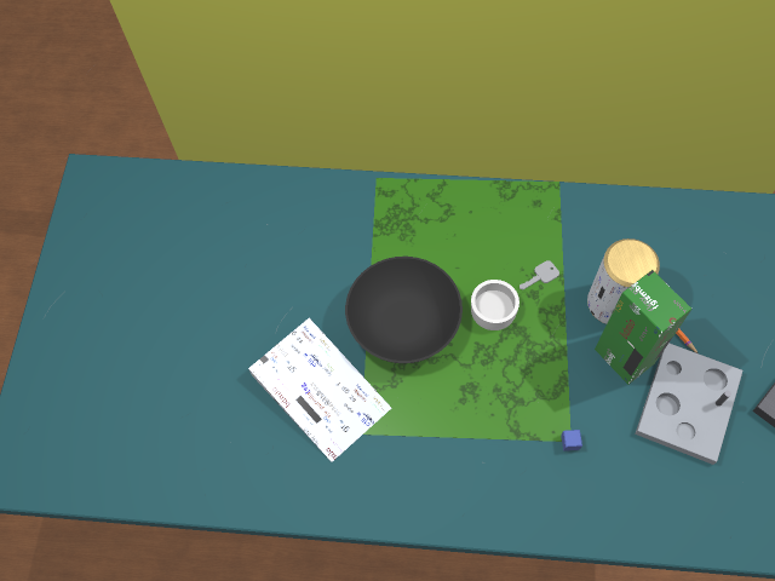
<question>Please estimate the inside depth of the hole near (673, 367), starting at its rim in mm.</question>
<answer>9</answer>
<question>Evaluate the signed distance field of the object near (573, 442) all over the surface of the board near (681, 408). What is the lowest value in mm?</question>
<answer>71</answer>
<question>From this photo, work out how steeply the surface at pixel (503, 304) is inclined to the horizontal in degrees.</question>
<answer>1</answer>
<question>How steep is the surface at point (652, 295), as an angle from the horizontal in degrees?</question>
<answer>0</answer>
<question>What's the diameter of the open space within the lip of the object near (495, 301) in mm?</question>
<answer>52</answer>
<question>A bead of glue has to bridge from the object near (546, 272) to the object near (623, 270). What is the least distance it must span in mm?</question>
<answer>46</answer>
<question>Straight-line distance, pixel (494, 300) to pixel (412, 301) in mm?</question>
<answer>109</answer>
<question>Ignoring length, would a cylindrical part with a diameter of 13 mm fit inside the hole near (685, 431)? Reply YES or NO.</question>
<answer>YES</answer>
